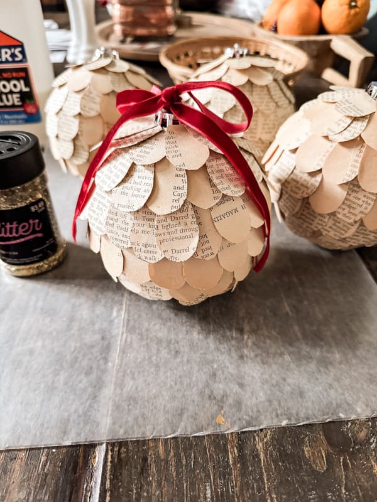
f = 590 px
[INFO] width of the paper christmas ornament at (174,212) in scene (m): 0.11
[INFO] true width of the red ribbon bow (m): 0.12
[INFO] depth at the paper christmas ornament at (174,212) (m): 0.34
